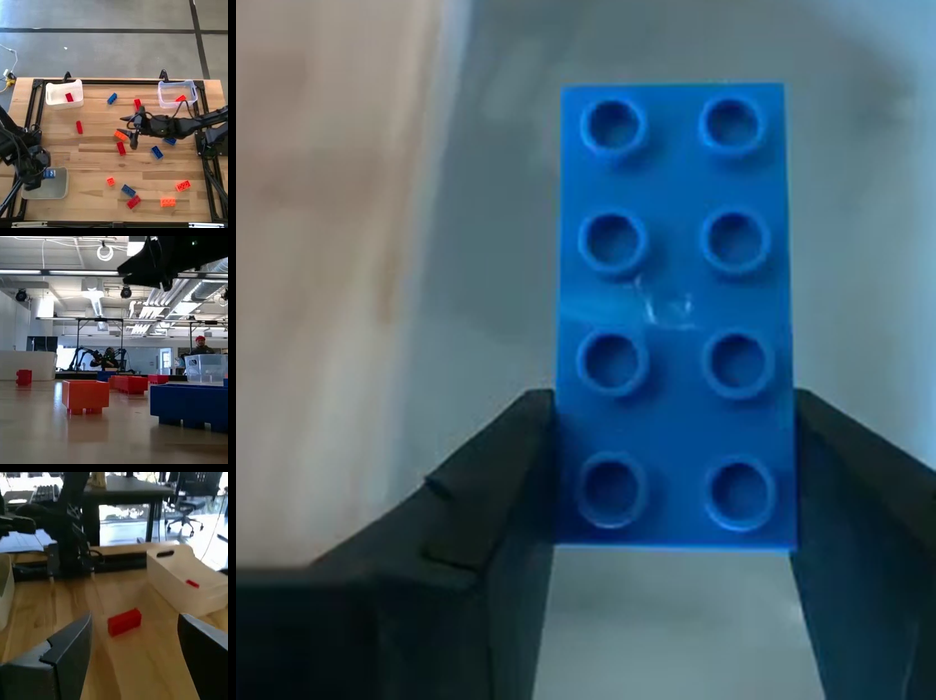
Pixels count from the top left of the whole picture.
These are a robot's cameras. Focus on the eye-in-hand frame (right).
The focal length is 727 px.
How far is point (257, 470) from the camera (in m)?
0.211
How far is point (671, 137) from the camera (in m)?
0.099
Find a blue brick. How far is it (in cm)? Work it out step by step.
Location: (677, 309)
Edges: (675, 86), (675, 548)
Size in pixels = 548 - 86 = 462 px
True size ≈ 6.1 cm
Distance = focal length * true size / size in pixels = 727 * 6.1 / 462 = 9.6 cm
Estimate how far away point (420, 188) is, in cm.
20.7
